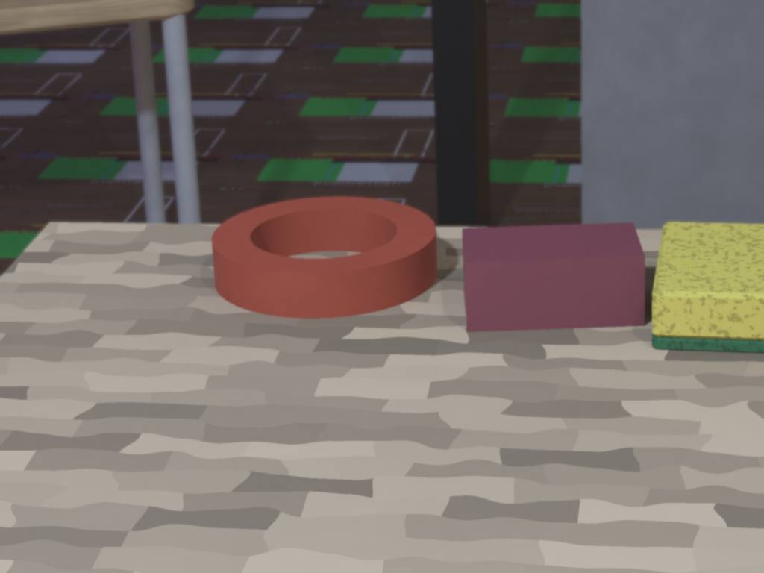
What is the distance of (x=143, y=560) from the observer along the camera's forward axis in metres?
0.747

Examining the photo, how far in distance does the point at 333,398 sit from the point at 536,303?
120 millimetres

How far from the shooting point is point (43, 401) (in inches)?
34.98

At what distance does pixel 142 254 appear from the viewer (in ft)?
3.492

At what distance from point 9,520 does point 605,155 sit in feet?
4.968

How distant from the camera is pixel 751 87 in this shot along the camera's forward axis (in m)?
2.170

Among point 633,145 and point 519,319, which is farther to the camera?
point 633,145

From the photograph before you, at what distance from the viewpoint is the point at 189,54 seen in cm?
393.5

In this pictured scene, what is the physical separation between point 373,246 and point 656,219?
123.7 cm

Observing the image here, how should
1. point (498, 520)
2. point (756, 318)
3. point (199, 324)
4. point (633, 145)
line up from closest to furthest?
point (498, 520), point (756, 318), point (199, 324), point (633, 145)

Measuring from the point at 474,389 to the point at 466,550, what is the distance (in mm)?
148

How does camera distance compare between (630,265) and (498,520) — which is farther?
(630,265)

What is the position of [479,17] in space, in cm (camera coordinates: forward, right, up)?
(271.9, 13.4, 37.1)

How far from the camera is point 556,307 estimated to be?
939mm

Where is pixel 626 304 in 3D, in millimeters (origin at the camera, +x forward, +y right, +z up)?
(939, 116, -8)

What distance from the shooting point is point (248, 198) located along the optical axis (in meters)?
3.071

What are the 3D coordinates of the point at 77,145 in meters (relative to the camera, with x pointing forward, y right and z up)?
(3.374, -0.522, 0.241)

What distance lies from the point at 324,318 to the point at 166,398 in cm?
11.3

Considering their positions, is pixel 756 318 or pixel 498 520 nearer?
pixel 498 520

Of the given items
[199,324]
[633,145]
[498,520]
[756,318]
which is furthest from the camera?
[633,145]

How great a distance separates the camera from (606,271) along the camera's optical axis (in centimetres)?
93.3

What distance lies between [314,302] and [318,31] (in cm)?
314.8

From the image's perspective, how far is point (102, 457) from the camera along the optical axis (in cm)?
83.2
